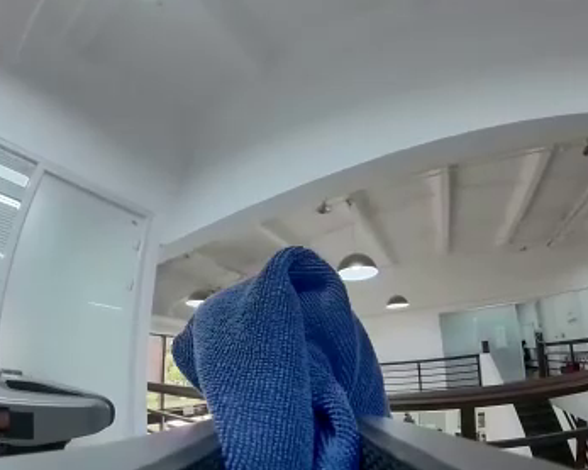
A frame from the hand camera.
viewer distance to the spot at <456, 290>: 5.2 m
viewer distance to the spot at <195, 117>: 2.6 m
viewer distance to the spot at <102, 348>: 1.4 m
